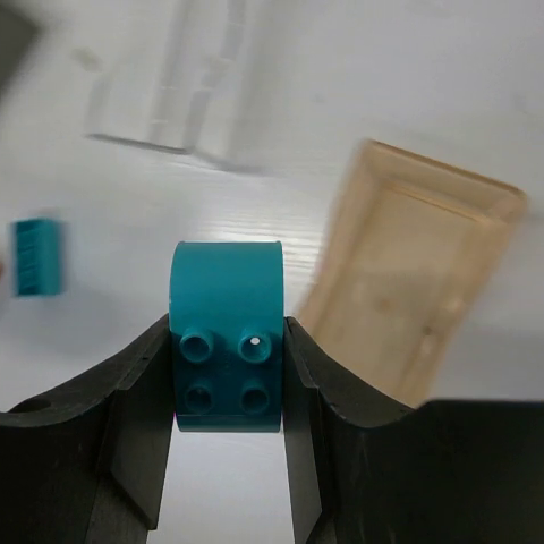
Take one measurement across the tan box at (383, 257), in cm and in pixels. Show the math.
True size: about 9.7 cm
Edges: (329, 230), (473, 302)
Apparent size = sqrt((473 - 329)^2 + (302 - 230)^2) = 161 px
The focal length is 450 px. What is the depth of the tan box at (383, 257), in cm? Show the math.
Distance from the camera = focal length * true size / apparent size = 450 * 9.7 / 161 = 27.1 cm
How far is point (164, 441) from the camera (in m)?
0.117
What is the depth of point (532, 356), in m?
0.253
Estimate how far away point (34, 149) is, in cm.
38.6
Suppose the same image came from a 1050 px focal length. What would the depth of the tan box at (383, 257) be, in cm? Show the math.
Distance from the camera = focal length * true size / apparent size = 1050 * 9.7 / 161 = 63.3 cm
